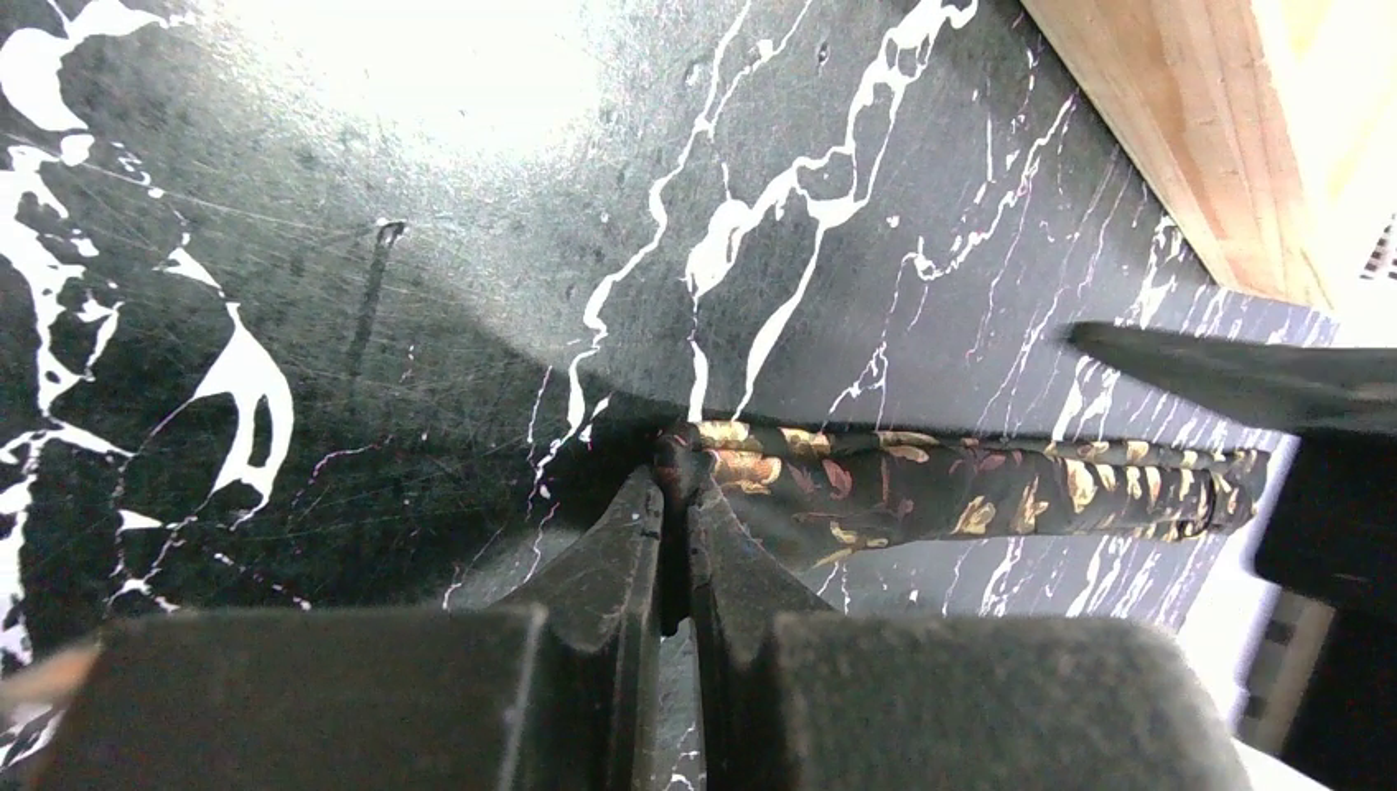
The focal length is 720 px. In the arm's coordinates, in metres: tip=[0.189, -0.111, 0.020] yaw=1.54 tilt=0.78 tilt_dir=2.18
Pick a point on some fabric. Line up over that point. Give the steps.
Fabric: at (836, 495)
Going straight down, the gripper lands at: (648, 469)
Gap right in the image ~ 0.043 m
Gap up in the image ~ -0.015 m
Image right, in the arm's axes = (cos(yaw), sin(yaw)) = (cos(1.54), sin(1.54)) = (0.031, 1.000)
Image up, in the arm's axes = (-sin(yaw), cos(yaw)) = (-1.000, 0.031)
Move = gap right * image right + gap up * image up = 0.043 * (0.031, 1.000) + (-0.015) * (-1.000, 0.031) = (0.016, 0.043) m
New position = tip + move = (0.189, -0.111) + (0.016, 0.043) = (0.205, -0.068) m
Length of the move = sqrt(0.016**2 + 0.043**2) = 0.046 m
Lined up already (within 0.02 m)? 0.046 >= 0.02, so no
